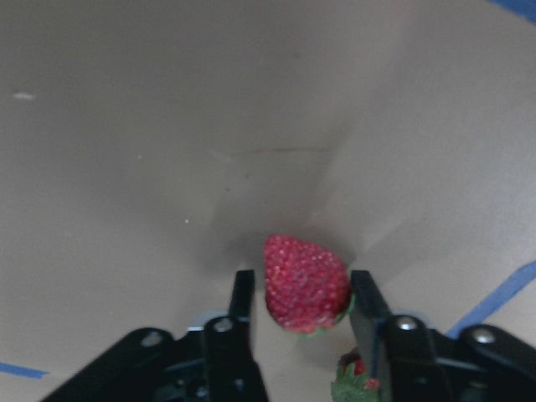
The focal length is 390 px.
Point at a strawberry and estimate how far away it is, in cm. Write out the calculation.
Position in the image: (307, 282)
Edges: (308, 243), (308, 334)
Size in pixels = 334 - 243 = 91 px
Actual size ~ 3.2 cm
Distance from the camera = focal length * actual size / size in pixels = 390 * 3.2 / 91 = 13.7 cm
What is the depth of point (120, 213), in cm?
13.9
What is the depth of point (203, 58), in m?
0.105
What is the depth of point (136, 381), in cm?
9.3
